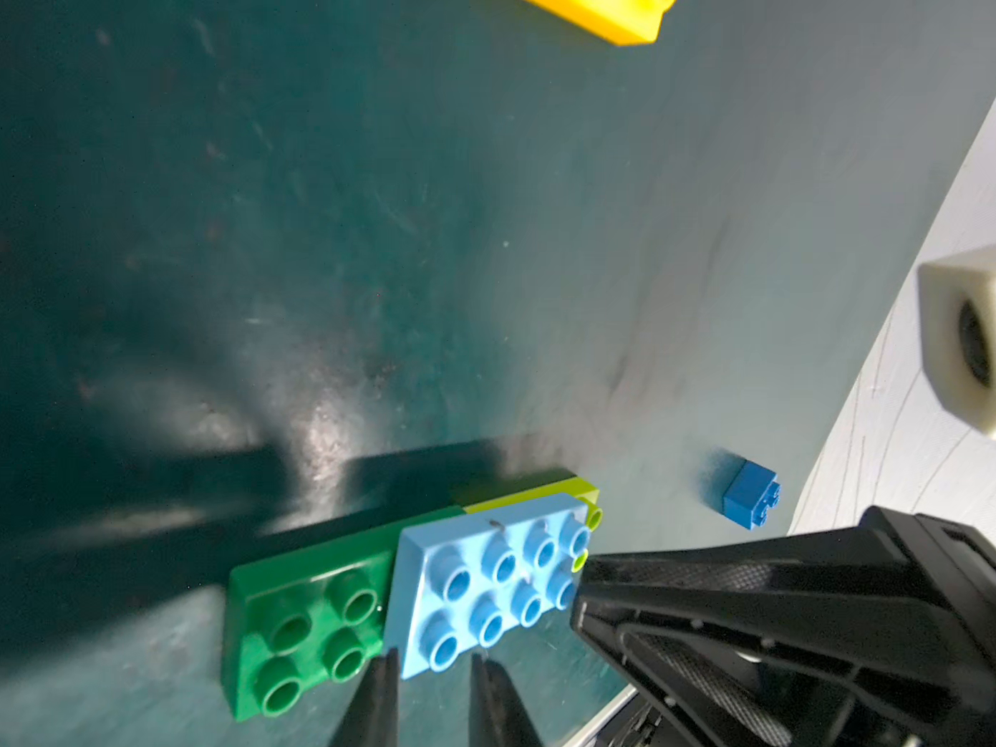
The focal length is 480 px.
Please say whether the dark green rectangular plastic brick at (305, 601) appears left or right of the light blue brick at (481, 568) in the photo.

left

Can you tell me whether the gripper should move up or down in the image to get away from the dark green rectangular plastic brick at (305, 601)?

down

